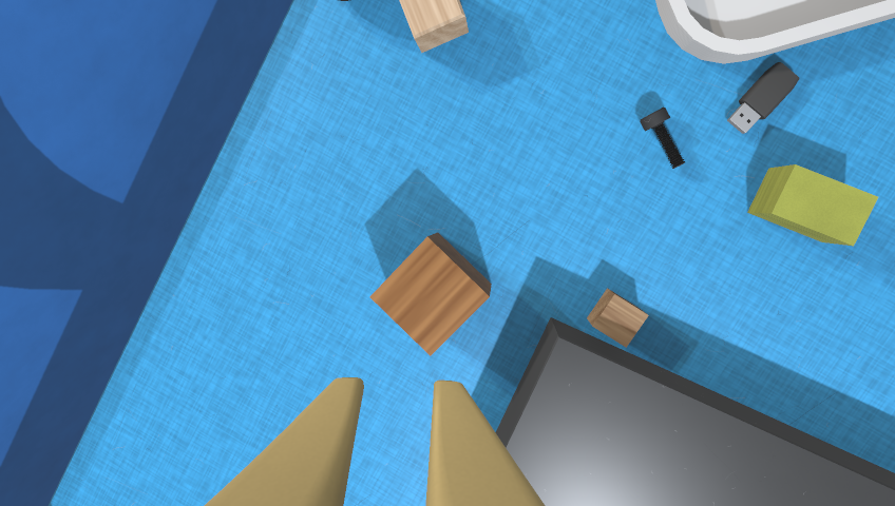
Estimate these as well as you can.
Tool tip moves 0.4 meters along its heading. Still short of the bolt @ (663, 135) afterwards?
No

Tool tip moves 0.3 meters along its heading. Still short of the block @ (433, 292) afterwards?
No

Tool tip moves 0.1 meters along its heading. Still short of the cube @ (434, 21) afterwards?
Yes

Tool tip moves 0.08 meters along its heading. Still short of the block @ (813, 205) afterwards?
Yes

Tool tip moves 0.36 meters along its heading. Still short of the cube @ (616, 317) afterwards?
No

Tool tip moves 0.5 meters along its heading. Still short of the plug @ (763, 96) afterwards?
No

